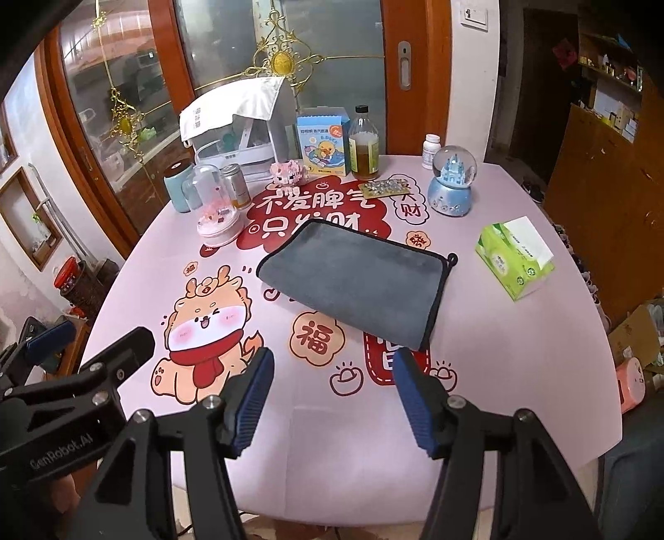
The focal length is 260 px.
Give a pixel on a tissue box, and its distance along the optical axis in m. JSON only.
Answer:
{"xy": [515, 260], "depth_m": 0.343}

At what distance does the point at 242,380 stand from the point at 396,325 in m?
0.287

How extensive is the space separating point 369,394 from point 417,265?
229 millimetres

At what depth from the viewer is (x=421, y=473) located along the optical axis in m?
0.235

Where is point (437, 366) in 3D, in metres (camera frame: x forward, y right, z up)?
(0.320, 0.145, -0.113)

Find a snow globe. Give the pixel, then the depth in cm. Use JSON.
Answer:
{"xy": [452, 183], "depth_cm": 46.4}

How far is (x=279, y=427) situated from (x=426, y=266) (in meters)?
0.338

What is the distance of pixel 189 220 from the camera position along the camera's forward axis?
60.4 centimetres

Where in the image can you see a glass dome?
(216, 208)

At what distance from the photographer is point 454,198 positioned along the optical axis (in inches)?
18.42

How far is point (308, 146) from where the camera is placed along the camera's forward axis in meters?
0.601

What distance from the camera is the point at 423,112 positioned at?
61.0 centimetres

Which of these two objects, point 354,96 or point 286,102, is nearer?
point 286,102

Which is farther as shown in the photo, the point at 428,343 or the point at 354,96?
the point at 354,96

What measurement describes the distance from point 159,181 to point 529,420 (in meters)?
1.767

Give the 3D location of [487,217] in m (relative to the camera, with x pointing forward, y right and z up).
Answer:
(0.505, 0.365, 0.160)

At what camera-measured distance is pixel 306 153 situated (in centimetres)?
62.3

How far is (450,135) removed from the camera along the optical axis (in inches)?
25.62

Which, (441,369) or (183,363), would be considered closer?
(441,369)

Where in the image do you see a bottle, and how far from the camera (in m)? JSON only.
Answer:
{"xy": [364, 143], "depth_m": 0.538}

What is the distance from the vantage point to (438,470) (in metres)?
0.234
